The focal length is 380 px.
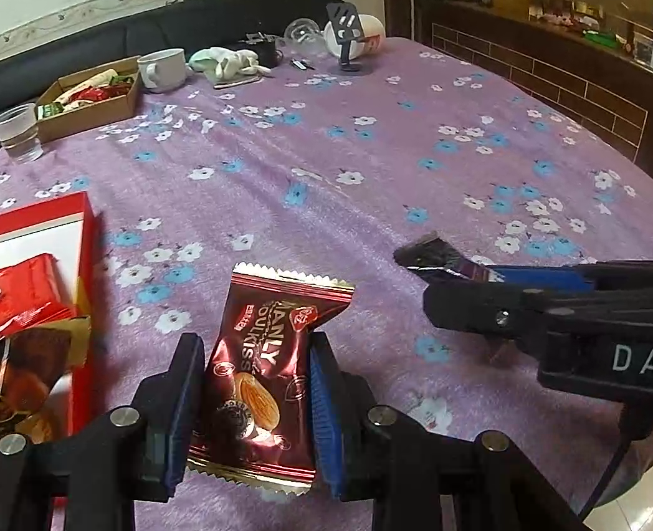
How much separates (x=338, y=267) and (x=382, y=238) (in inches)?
1.77

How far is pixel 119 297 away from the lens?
23.2 cm

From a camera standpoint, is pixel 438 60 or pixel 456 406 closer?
pixel 456 406

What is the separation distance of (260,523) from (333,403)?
3.58 inches

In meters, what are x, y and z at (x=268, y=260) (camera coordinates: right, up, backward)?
(-0.039, 0.004, -0.261)

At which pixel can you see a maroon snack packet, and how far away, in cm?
(264, 371), 11.3 cm

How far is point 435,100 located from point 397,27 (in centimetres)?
146.2

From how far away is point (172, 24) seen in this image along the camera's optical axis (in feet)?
4.184

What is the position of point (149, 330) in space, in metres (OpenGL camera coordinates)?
(-0.106, -0.041, -0.213)

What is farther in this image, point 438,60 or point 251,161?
point 438,60

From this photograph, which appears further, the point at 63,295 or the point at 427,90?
the point at 427,90

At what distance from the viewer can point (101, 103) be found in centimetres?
45.7

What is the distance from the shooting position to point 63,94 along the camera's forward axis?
1.902 feet

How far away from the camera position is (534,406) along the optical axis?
17.3cm

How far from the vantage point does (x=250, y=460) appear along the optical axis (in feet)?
0.323

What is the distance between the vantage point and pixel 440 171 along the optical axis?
1.178ft

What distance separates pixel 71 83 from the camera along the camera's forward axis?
24.62 inches

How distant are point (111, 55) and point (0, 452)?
165.5 centimetres
